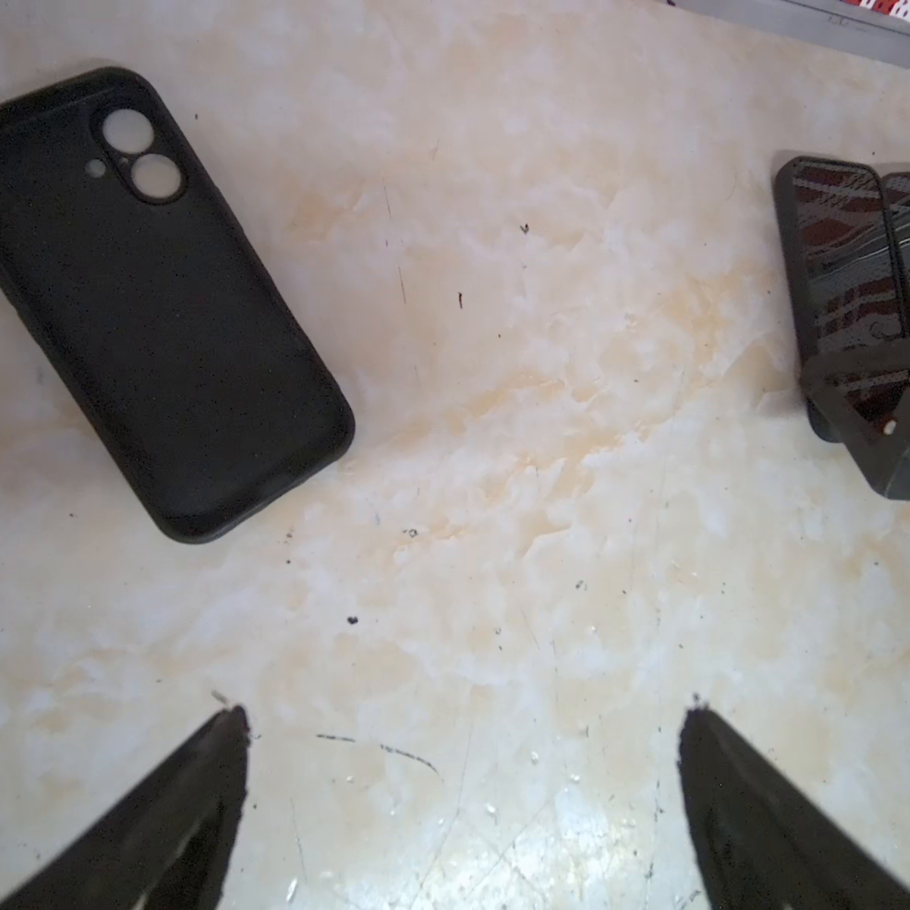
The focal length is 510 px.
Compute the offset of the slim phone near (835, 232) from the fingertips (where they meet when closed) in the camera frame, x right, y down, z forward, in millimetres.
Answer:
(212, -165, 194)
